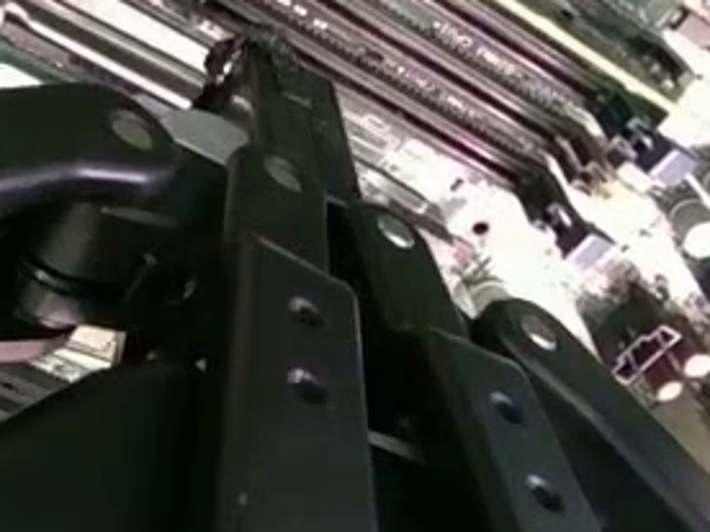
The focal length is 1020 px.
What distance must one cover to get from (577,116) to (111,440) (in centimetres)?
13.3

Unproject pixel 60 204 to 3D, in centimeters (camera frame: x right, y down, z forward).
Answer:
(-3.1, -0.6, 10.4)

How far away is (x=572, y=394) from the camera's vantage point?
0.383ft

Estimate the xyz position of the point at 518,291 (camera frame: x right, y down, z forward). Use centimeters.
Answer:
(3.3, 0.5, 21.8)

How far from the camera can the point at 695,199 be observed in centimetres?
20.9

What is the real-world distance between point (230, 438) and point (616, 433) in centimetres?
5.3

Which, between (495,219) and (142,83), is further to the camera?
(495,219)

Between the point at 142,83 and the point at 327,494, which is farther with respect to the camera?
the point at 142,83

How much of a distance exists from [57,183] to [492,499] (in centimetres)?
5.1

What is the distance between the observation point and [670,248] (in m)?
0.218

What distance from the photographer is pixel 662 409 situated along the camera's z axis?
0.792 ft

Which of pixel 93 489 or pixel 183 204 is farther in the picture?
pixel 183 204

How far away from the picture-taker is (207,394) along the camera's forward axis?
0.279 ft

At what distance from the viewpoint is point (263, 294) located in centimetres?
9.4

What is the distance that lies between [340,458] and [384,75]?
113 millimetres

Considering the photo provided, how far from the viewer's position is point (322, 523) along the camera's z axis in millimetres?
74

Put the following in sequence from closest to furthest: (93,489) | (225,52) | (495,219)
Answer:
1. (93,489)
2. (225,52)
3. (495,219)

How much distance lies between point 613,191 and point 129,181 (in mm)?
103

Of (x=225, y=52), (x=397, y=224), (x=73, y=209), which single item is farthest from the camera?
(x=225, y=52)

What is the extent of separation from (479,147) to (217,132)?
0.072 meters

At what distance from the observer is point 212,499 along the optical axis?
72 mm

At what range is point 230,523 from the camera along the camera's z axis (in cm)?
6.9

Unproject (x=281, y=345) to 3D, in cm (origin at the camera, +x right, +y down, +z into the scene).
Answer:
(-0.6, 0.7, 8.9)
